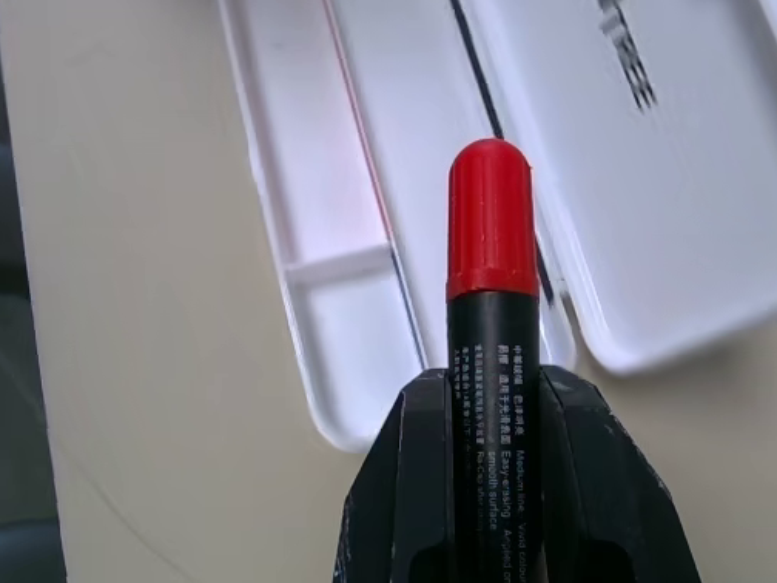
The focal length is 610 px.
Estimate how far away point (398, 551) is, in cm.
8.2
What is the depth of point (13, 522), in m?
0.325
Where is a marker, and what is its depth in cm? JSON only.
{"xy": [494, 284], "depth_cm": 11.9}
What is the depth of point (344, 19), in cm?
22.5
